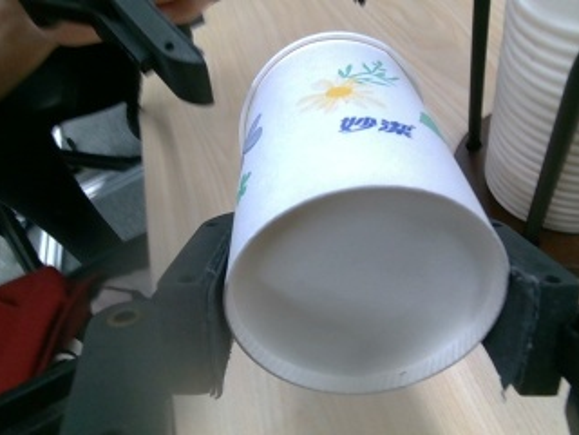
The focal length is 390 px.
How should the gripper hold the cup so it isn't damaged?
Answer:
Squeeze it gently, because its thin sides could crumple.
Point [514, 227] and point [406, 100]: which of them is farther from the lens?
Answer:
point [514, 227]
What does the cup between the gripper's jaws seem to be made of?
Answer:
It seems to be made of paper.
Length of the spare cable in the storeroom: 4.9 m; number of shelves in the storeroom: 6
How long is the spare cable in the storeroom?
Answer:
4.9 m
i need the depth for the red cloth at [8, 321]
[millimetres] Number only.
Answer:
308
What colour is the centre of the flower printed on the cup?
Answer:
Yellow-orange
